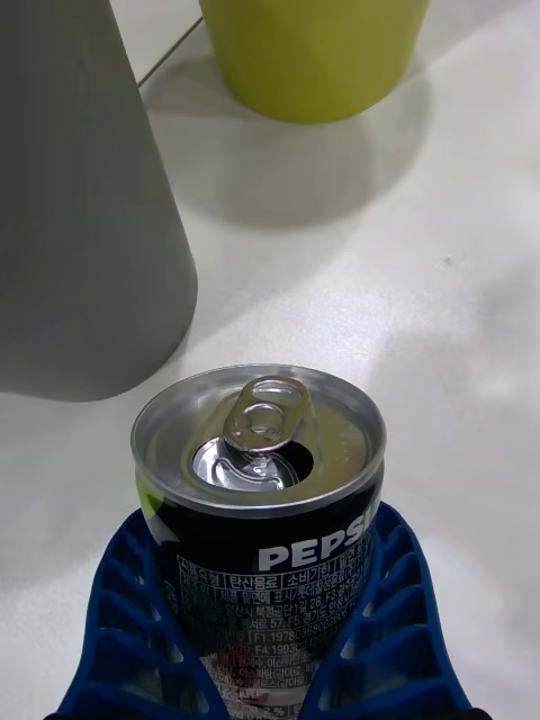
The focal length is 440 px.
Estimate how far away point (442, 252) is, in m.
0.298
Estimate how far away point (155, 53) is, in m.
0.370
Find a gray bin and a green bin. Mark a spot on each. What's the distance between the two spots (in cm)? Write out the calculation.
Gray bin: at (78, 215), depth ≈ 15.3 cm
Green bin: at (311, 51), depth ≈ 27.6 cm
Gap across the image ≈ 17.2 cm
Depth gap = 27.6 − 15.3 = 12.3 cm
Total distance = √(gap across the image² + depth gap²) = √(17.2² + 12.3²) = 21.1 cm
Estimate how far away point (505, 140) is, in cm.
31.7
